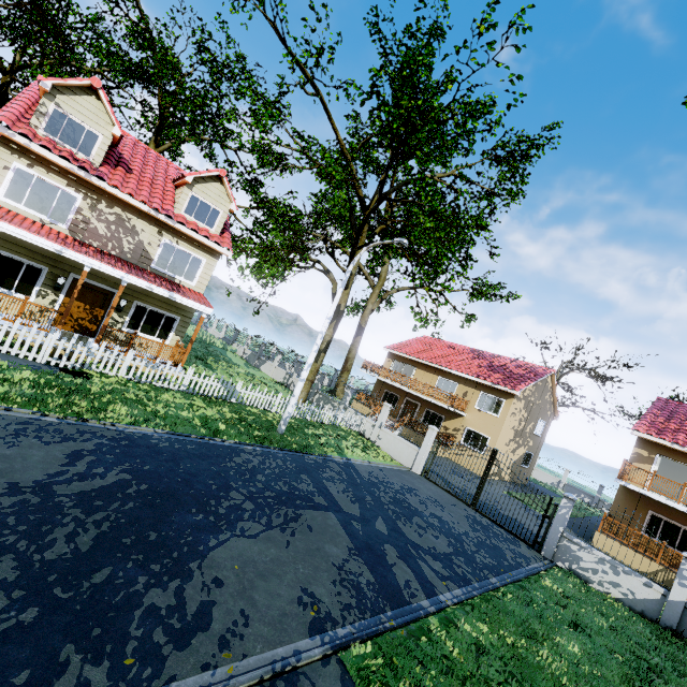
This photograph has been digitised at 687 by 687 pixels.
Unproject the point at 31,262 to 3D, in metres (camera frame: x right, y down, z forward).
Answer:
(-11.45, -2.98, 12.62)

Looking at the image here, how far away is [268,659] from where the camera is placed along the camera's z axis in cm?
437

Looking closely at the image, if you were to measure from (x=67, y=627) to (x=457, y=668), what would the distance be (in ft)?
18.0

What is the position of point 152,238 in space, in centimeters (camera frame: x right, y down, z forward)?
(-823, -452, 1484)

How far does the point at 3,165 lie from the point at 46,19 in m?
19.5

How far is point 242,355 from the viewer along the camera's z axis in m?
34.6

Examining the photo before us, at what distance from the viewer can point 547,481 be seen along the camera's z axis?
3800 cm

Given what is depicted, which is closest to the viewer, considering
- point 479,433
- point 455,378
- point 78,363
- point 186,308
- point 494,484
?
point 78,363

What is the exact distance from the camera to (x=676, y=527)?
17844mm

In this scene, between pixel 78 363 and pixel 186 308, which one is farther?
pixel 186 308

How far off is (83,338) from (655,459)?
29.1 meters

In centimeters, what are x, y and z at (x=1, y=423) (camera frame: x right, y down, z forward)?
(-688, 161, 691)

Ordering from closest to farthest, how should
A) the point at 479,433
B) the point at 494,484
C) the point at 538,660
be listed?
1. the point at 538,660
2. the point at 494,484
3. the point at 479,433

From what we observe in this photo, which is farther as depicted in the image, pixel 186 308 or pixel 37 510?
pixel 186 308

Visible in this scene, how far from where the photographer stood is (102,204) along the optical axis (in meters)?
13.5

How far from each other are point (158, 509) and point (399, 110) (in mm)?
13590

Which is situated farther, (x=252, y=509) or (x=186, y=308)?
(x=186, y=308)

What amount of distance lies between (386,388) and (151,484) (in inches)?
1102

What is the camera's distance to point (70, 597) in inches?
160

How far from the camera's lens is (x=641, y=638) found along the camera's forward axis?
9055mm

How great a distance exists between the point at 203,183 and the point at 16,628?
632 inches

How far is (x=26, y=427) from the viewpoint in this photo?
23.4 feet

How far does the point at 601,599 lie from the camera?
10500 mm
